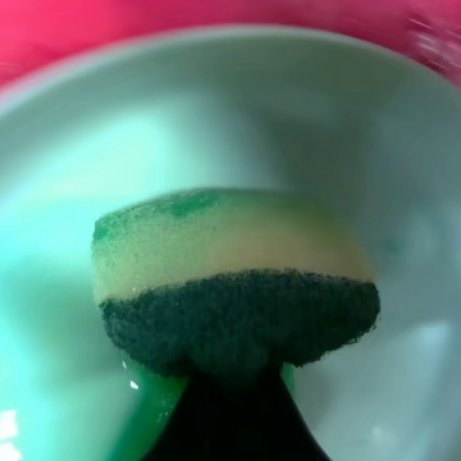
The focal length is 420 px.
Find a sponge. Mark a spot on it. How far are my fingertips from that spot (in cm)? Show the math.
Where the fingertips would meet: at (235, 378), depth ≈ 9.5 cm
Sponge: at (233, 283), depth ≈ 8.3 cm
Ahead = object depth - fingertip depth = 8.3 - 9.5 = -1.2 cm
Right of the fingertips ≈ 0.0 cm
Down from the fingertips ≈ -2.3 cm
Total distance = sqrt(ahead^2 + right^2 + down^2) = sqrt((-1.2)^2 + 0.0^2 + (-2.3)^2) = 2.6 cm
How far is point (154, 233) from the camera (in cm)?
8.4
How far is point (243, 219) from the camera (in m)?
0.089
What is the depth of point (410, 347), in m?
0.128
